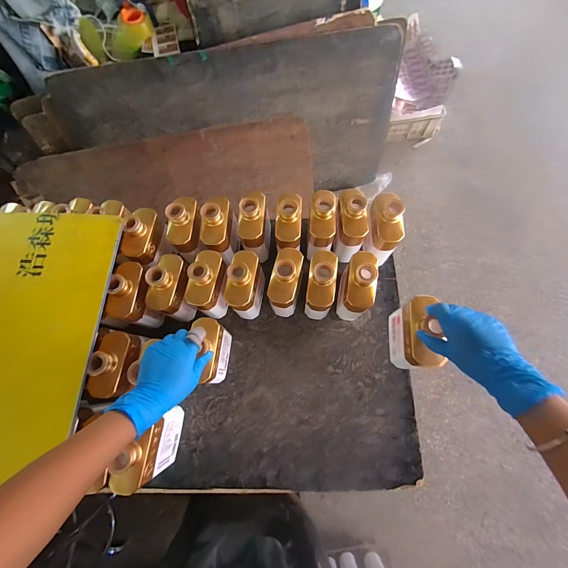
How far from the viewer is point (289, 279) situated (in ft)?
1.716

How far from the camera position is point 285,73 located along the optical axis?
99.8 centimetres

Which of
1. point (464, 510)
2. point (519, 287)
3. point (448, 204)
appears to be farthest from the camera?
point (448, 204)

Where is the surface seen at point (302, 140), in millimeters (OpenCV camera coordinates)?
(76, -604, 1141)

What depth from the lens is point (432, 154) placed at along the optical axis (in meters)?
1.588

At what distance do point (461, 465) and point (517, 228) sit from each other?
47.27 inches

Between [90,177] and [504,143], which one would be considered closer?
[90,177]

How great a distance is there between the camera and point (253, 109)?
3.498ft

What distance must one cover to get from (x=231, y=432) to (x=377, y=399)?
1.035 ft

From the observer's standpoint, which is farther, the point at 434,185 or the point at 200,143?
the point at 434,185

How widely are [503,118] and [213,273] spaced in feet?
7.324

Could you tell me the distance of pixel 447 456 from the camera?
1137mm

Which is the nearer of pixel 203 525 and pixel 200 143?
pixel 203 525

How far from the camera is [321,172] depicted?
1.304 m

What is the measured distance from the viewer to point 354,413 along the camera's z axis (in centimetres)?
57.6

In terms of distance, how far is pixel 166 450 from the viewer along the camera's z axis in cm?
52.2

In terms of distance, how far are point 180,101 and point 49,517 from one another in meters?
1.180

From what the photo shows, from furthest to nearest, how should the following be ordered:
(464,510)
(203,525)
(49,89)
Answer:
(464,510), (49,89), (203,525)

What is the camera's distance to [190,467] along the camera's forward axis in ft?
1.855

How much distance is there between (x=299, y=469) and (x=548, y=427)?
1.416ft

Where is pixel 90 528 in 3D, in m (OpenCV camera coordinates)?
(-0.729, 0.920, 1.043)

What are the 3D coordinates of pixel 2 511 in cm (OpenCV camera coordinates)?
(-26.3, 21.2, 25.9)

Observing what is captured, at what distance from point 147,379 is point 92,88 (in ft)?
3.684
